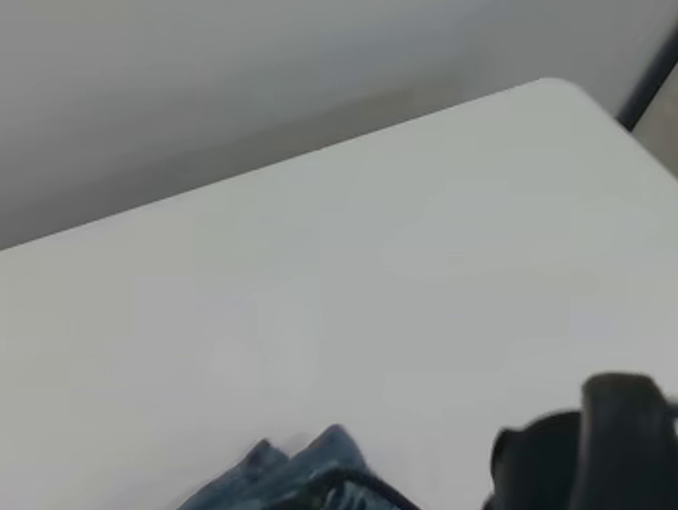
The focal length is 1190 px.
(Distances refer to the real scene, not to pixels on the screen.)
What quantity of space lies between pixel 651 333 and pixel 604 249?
3.10 inches

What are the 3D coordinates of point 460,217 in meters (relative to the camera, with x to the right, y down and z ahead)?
(0.087, -0.027, 0.856)

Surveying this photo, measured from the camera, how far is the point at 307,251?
0.79m

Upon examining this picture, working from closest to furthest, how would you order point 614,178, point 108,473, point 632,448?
point 632,448 < point 108,473 < point 614,178

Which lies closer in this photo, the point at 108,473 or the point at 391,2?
the point at 108,473

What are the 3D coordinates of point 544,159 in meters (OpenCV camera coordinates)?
(0.161, -0.075, 0.931)

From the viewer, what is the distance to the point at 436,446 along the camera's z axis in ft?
2.34

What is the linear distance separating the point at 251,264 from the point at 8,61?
191 mm

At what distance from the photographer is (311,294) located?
767 millimetres

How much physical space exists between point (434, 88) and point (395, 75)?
74mm

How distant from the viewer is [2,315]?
69.5cm

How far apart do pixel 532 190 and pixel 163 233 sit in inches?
11.46

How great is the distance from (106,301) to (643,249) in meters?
0.41

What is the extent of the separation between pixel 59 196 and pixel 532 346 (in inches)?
13.95

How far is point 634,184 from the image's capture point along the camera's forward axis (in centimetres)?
94.1

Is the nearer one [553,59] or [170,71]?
[170,71]

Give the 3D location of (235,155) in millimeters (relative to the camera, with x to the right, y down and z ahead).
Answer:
(-84, -81, 982)

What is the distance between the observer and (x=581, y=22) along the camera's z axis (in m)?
1.18

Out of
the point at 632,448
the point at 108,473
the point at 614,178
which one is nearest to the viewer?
the point at 632,448

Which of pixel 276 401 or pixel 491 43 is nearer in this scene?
pixel 276 401

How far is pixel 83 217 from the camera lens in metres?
0.93

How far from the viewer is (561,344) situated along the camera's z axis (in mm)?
799

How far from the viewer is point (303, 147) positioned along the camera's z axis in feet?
3.41
